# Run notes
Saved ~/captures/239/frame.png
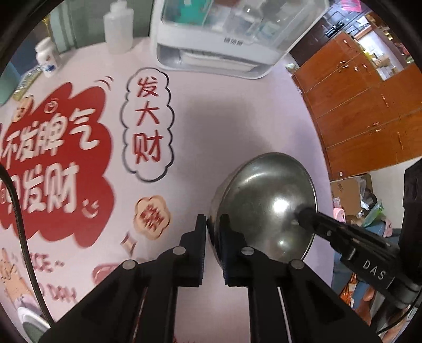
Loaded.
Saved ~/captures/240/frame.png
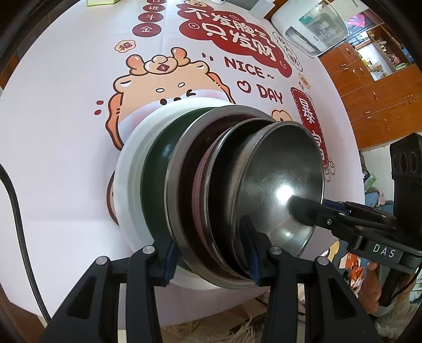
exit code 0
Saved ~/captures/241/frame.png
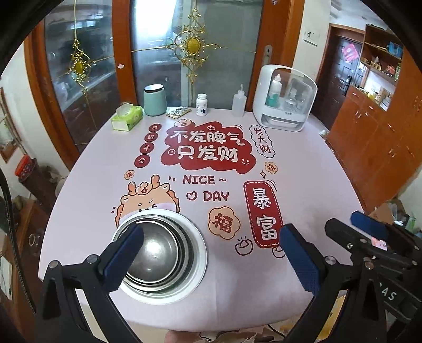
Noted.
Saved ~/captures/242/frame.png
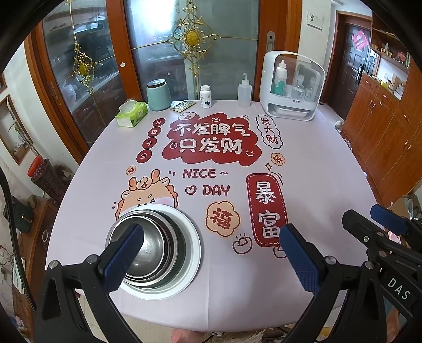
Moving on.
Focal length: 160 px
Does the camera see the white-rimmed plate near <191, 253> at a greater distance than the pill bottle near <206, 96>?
no

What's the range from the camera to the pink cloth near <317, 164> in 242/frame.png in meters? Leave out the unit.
0.475

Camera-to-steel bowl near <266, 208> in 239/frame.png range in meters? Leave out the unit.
0.142

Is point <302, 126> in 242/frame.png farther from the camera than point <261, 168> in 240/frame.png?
yes

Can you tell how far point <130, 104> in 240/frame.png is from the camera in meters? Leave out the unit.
0.165

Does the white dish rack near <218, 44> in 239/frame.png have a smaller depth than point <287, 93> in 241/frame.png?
yes

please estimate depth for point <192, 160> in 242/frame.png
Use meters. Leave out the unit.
0.495

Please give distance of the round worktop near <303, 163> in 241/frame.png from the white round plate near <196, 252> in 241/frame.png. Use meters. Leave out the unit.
0.521

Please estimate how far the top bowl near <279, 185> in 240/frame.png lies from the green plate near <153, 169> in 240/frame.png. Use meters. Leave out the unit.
0.110

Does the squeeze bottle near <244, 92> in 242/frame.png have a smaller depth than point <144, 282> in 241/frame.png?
no

